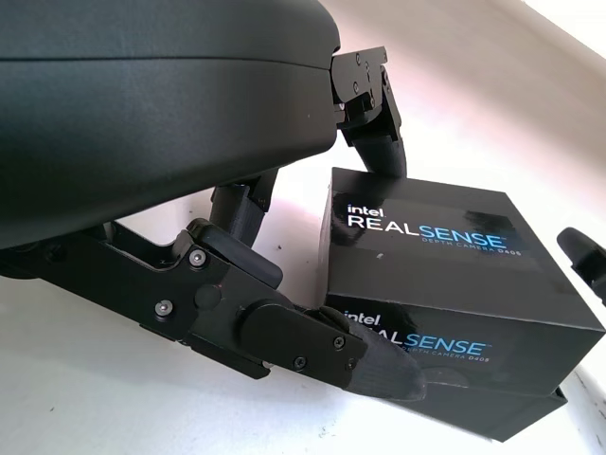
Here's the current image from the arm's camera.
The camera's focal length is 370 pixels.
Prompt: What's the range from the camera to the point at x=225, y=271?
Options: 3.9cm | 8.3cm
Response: 8.3cm

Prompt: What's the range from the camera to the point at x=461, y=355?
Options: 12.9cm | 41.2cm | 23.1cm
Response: 12.9cm

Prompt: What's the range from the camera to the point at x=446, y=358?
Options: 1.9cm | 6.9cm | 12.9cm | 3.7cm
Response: 12.9cm

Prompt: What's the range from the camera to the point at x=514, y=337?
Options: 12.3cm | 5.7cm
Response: 12.3cm

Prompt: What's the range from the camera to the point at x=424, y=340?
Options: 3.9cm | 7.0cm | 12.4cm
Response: 12.4cm

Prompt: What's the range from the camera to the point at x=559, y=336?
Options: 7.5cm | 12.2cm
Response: 12.2cm

